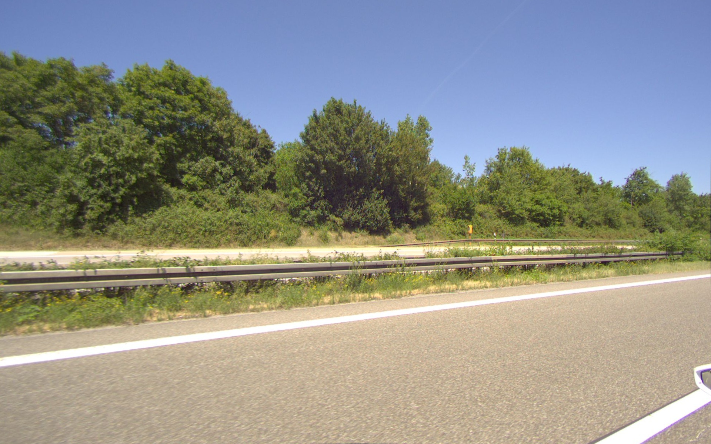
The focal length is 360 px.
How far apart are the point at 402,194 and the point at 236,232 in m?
18.2

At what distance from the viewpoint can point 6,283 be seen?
557 cm

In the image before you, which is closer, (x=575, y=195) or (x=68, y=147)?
(x=68, y=147)

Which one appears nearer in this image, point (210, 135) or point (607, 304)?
point (607, 304)

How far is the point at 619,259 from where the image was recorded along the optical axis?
1513cm

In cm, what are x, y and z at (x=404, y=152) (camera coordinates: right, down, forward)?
(471, -696, 3681)

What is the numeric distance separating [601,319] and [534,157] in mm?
57658

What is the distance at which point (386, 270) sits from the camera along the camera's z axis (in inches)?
358

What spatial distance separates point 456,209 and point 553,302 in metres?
37.0

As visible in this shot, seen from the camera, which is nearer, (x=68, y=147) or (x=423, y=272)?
(x=423, y=272)

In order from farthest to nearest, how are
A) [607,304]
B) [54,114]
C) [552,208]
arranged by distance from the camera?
1. [552,208]
2. [54,114]
3. [607,304]

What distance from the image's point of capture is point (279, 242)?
2944cm

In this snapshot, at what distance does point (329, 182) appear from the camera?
33.9 meters

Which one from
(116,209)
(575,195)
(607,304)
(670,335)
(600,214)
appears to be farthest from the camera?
(575,195)

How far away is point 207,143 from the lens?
107 feet

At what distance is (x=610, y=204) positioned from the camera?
59.8 meters

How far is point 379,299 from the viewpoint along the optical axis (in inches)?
288

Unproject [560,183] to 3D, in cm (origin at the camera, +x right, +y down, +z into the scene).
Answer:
(3131, -615, 5653)

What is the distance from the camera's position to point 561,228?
52.1m

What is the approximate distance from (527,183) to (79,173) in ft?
157

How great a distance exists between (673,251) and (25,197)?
36987 mm

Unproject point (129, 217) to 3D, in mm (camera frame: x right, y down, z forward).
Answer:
(-16006, -483, 25455)

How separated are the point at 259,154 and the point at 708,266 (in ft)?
118
